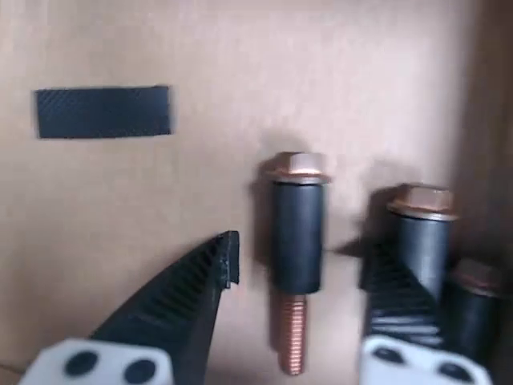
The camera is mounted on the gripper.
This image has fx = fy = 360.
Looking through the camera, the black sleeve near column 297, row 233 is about 11.9 centimeters away.
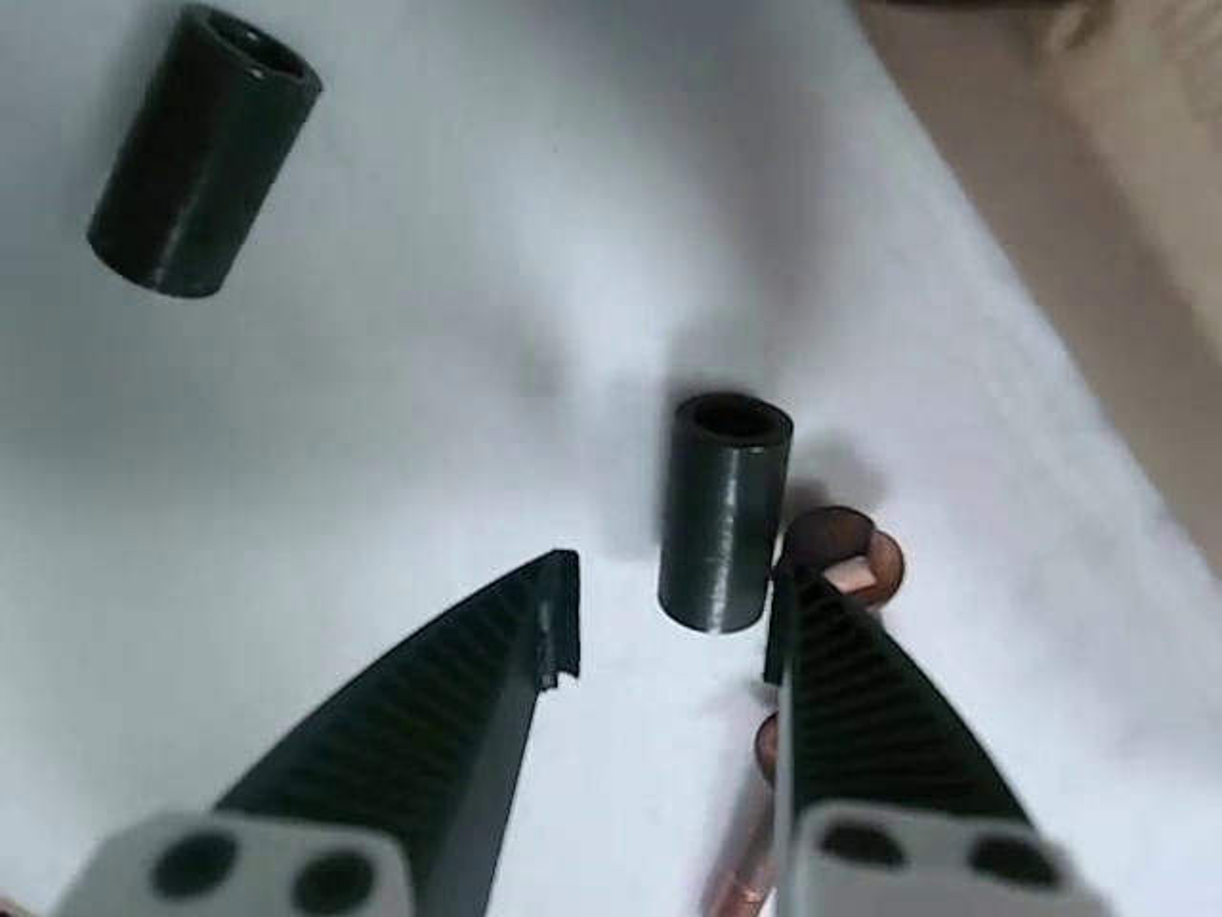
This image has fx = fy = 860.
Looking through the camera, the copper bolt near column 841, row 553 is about 13.2 centimeters away.
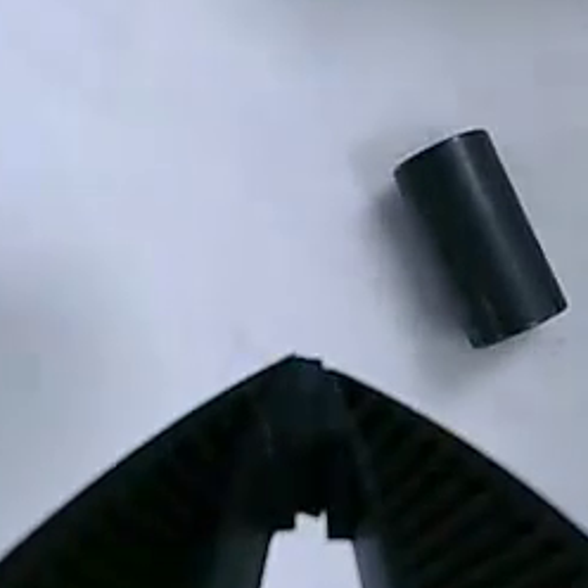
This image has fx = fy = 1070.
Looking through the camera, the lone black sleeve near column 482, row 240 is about 18.0 centimeters away.
